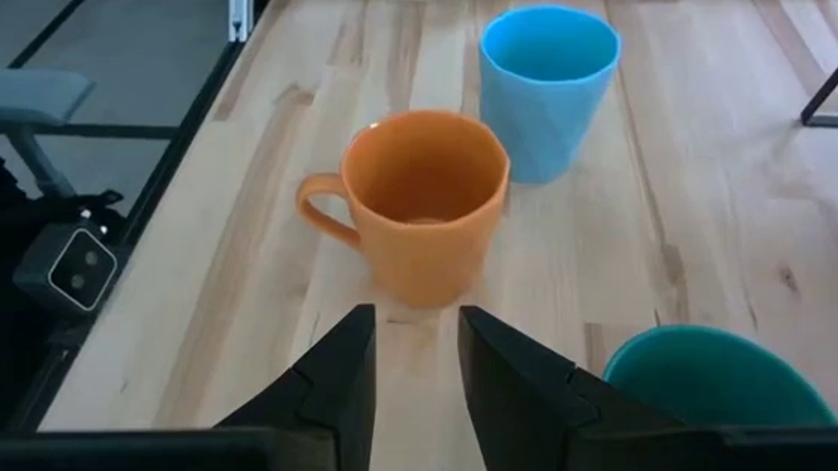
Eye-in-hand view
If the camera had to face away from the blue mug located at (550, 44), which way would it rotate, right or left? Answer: left
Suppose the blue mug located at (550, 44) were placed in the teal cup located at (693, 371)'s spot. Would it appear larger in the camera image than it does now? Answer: yes
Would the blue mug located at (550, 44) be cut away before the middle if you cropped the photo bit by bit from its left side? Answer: no
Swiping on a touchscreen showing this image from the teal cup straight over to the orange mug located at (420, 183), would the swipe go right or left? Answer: left
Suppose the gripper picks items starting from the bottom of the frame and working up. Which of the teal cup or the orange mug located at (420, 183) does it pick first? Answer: the teal cup
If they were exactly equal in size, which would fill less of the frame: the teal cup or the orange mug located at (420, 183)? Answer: the orange mug
